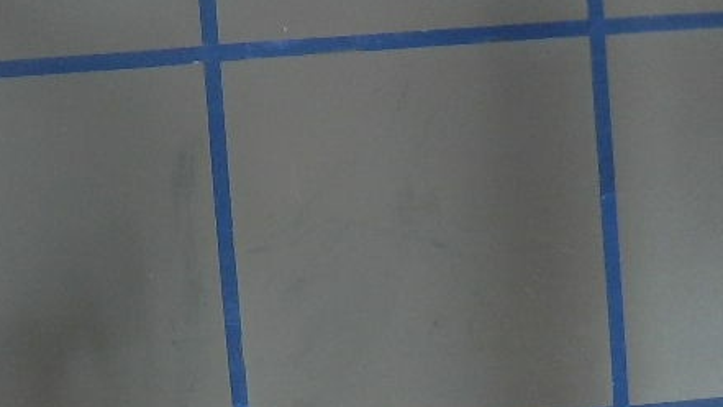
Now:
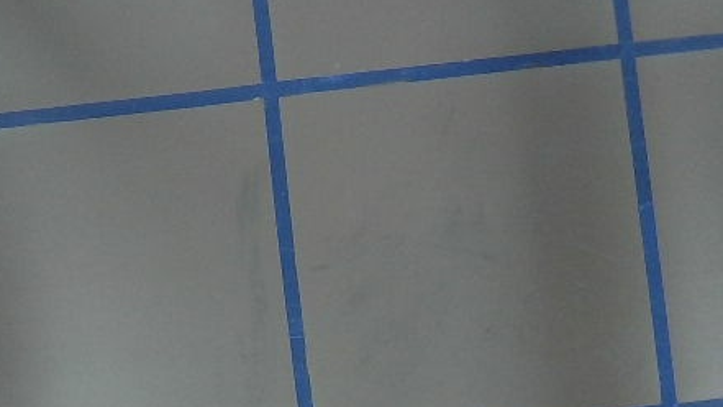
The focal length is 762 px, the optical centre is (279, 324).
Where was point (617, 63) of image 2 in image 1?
[586, 40]
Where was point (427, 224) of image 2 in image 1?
[376, 206]
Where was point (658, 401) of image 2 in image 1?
[609, 402]
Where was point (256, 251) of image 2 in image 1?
[191, 230]
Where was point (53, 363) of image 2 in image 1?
out of view
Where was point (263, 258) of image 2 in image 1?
[198, 237]
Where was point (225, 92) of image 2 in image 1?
[162, 54]
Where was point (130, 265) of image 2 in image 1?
[54, 240]
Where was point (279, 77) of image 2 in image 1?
[222, 40]
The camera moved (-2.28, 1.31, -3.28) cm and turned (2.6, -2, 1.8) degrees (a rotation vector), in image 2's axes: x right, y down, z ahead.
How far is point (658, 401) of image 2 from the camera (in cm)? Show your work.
Same point in image 1: (609, 402)
Lens distortion: small
With the camera's turn undone = (609, 402) rotated by (-2.6, 2, -1.8) degrees = (646, 428)
Shift in y = 428 - 401 = 27 px
Pixels from centre = 428 - 324 = 104 px
Depth = (focal length · move down - pixels from centre · move ahead) / shift = (762 · 1.31 - 104 · (-3.28)) / 27 = (998.22 - (-341.12)) / 27 = 1339.34 / 27 = 49.6 cm
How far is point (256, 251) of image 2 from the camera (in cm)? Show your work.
Same point in image 1: (191, 230)
Lens distortion: small
With the camera's turn undone = (191, 230) rotated by (-2.6, 2, -1.8) degrees = (216, 268)
Shift in x = 216 - 256 = -40 px
Pixels from centre = 216 - 279 = -63 px
Depth = (focal length · move right - pixels from centre · move ahead) / shift = (762 · (-2.28) - (-63) · (-3.28)) / (-40) = (-1737.36 - 206.64) / (-40) = -1944 / (-40) = 48.6 cm
